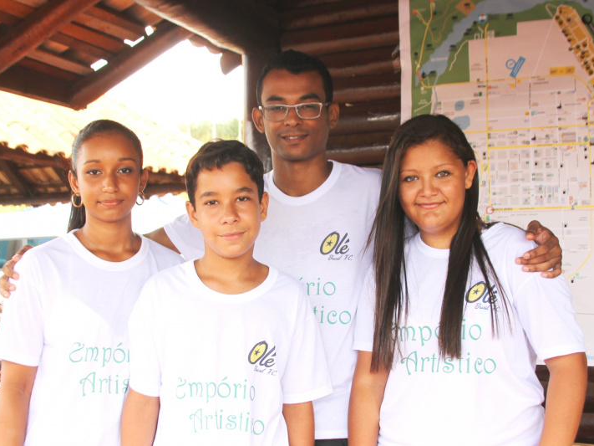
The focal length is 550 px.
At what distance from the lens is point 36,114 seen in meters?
6.71

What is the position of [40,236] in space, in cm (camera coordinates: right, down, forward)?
(-492, 26, 1051)

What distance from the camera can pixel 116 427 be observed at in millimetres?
1854

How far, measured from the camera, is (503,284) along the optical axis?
1834mm

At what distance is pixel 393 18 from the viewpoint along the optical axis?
4.00m

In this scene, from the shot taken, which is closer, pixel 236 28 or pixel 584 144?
pixel 584 144

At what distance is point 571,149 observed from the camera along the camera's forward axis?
9.98ft

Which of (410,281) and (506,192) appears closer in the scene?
(410,281)

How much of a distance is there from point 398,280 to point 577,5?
6.96 feet

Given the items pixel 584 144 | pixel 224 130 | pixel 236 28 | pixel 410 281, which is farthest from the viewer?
pixel 224 130

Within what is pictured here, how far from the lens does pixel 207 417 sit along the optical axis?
1.72 m

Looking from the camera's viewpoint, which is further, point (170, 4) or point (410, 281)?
point (170, 4)

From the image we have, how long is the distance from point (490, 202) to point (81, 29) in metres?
2.99

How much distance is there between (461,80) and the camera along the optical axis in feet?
10.5

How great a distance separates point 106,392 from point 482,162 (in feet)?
7.69

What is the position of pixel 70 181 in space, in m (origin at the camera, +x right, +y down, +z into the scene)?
(-0.91, -0.16, 2.19)

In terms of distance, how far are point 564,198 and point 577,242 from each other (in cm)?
25

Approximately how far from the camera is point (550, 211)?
308 cm

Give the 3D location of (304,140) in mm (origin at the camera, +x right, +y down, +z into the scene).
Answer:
(32, -350, 2354)

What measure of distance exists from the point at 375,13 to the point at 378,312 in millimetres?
2792

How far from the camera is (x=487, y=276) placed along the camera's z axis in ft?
6.07

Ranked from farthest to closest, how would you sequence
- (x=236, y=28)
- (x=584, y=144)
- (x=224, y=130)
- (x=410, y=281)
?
(x=224, y=130) > (x=236, y=28) > (x=584, y=144) > (x=410, y=281)

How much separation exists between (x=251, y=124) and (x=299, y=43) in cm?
79
